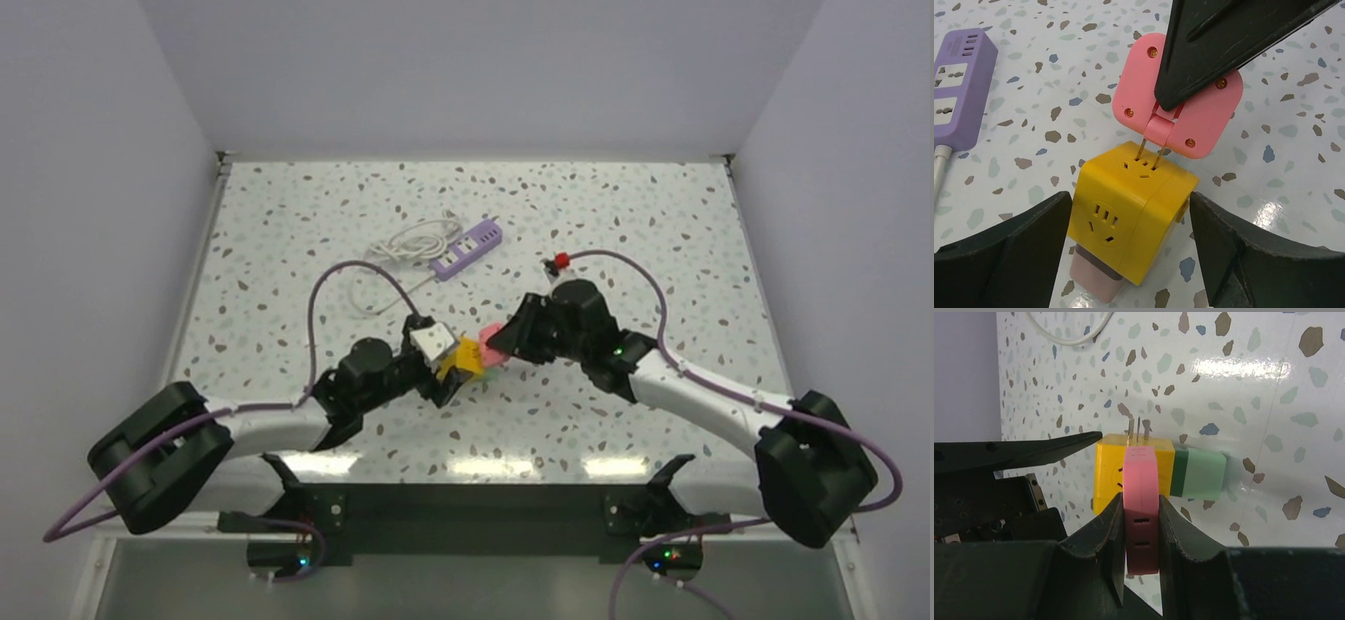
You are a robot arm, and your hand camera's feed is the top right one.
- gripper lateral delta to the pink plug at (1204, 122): Right: 4.0 centimetres
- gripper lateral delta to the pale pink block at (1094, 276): Left: 2.6 centimetres
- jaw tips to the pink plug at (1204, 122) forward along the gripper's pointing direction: 2.1 centimetres
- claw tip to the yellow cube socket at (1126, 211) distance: 1.5 centimetres
